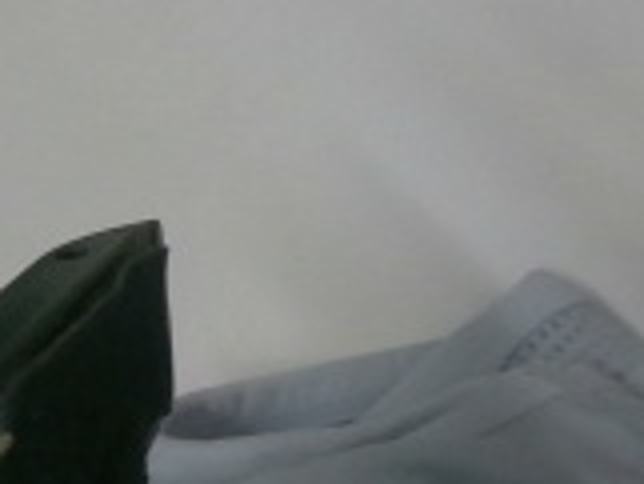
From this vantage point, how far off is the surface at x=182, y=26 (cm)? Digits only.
26.5

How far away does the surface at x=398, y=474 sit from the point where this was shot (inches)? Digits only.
6.6

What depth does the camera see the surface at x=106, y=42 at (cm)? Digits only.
26.9

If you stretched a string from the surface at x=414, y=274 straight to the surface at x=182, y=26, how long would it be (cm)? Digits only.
11.1

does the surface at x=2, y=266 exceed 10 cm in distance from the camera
yes

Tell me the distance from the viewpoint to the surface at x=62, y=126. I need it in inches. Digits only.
10.1

